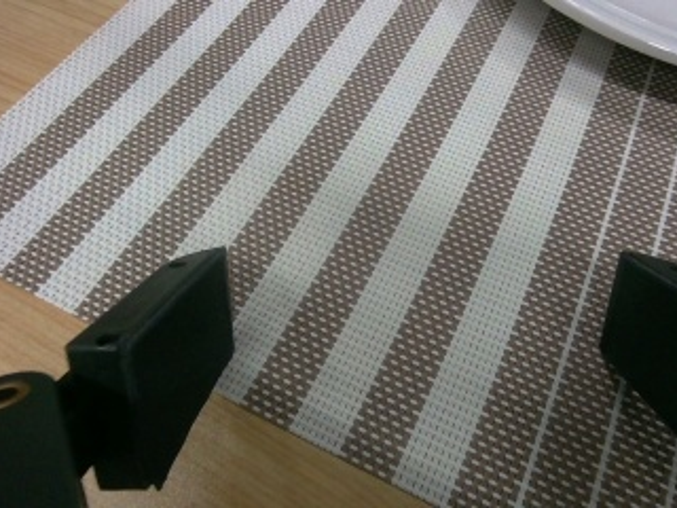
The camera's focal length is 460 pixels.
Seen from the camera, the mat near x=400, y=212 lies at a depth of 11 cm.
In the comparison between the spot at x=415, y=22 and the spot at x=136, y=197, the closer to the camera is the spot at x=136, y=197.
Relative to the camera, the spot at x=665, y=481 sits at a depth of 8 cm.
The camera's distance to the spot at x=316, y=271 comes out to 11 cm.
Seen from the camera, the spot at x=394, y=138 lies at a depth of 12 cm.
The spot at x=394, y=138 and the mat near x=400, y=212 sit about 2 cm from each other.
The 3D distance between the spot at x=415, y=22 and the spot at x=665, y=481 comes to 14 cm.
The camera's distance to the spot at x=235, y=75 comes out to 14 cm.
